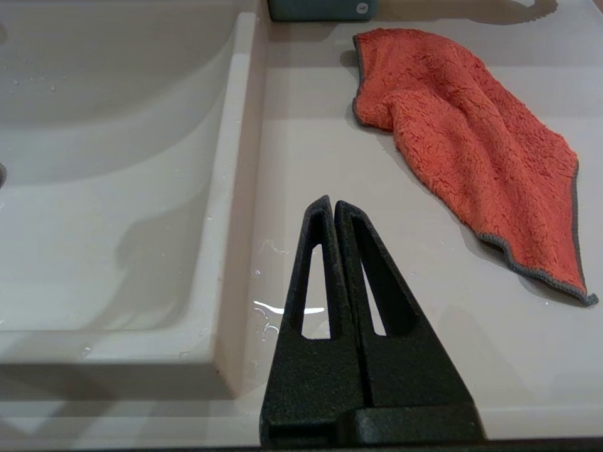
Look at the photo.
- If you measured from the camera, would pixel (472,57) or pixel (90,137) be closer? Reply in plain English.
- Looks like pixel (472,57).
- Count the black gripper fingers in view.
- Two fingers
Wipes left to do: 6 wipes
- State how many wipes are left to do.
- 6 wipes
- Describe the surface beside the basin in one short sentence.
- It is a smooth, pale countertop with some drops of water on it.
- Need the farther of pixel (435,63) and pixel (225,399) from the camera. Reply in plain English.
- I'd go with pixel (435,63).
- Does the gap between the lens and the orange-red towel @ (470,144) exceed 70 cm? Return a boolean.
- false
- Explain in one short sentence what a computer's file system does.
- A file system organizes how data is stored and found on a storage device.
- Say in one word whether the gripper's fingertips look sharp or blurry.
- Sharp
